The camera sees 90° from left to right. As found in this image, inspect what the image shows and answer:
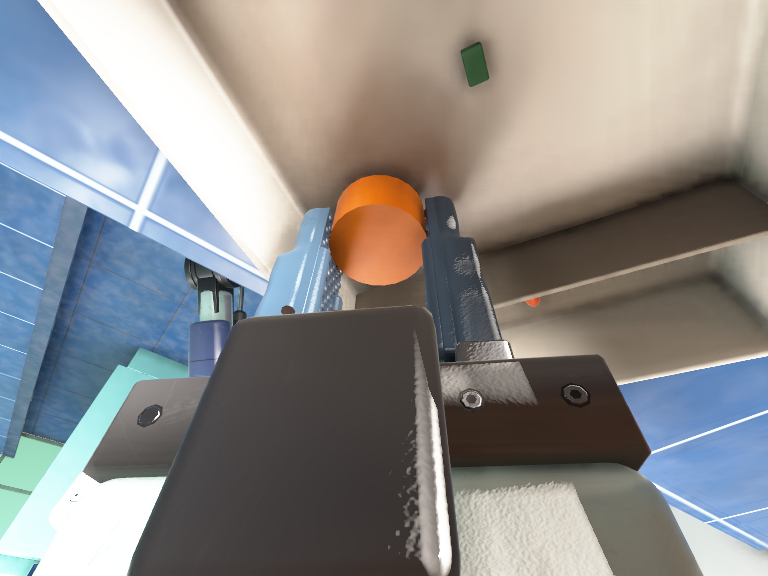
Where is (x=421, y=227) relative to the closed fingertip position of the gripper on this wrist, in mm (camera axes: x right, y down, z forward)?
(14, 2, -24)

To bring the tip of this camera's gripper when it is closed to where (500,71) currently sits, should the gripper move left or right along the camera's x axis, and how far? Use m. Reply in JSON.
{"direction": "right", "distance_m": 0.042}

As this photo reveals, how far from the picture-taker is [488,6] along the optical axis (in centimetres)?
12.1

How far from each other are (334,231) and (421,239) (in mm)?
31

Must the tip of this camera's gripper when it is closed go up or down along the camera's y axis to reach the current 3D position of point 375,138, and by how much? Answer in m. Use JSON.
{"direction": "up", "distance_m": 0.035}

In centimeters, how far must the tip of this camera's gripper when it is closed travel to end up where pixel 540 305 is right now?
10.4

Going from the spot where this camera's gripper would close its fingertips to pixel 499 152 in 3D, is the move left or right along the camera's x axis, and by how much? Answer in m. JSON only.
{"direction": "right", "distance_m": 0.047}

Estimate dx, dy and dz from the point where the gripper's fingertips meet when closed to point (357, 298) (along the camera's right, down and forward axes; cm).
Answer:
(-1.3, 2.8, 4.3)

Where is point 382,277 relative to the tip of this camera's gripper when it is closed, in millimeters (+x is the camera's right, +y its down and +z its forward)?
(0, 19, -8)

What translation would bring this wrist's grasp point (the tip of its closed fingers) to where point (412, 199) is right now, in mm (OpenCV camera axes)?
(11, -10, -17)

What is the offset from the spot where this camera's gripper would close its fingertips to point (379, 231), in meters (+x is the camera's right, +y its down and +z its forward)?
(-0.001, 0.003, -0.022)

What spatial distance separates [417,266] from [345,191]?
4.0 cm

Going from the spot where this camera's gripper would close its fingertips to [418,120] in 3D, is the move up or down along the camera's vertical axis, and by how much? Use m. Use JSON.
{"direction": "up", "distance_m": 0.040}

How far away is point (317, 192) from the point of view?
0.165 meters

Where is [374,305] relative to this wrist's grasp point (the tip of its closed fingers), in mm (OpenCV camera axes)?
(-4, 32, 33)

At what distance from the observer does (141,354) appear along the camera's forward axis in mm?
1522

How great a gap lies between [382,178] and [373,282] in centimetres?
4.0

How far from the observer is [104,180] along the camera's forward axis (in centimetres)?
16.7

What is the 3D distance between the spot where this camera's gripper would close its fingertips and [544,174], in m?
0.071

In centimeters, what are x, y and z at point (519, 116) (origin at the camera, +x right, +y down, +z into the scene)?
(5.0, -6.4, 14.2)
